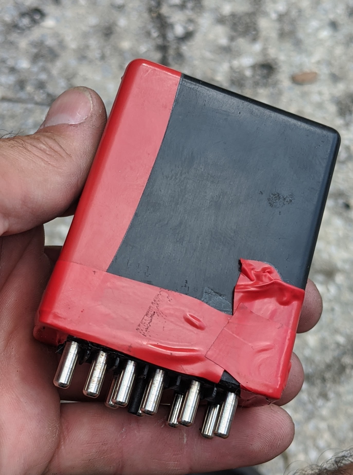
Tell me the width of the relay module in the real world.
a. 0.04 m
b. 0.21 m
c. 0.07 m
d. 0.12 m
c
From where this photo was taken, how far away is the metal pin seen at (125, 384)?
a. 0.05 m
b. 0.08 m
c. 0.13 m
d. 0.20 m
d
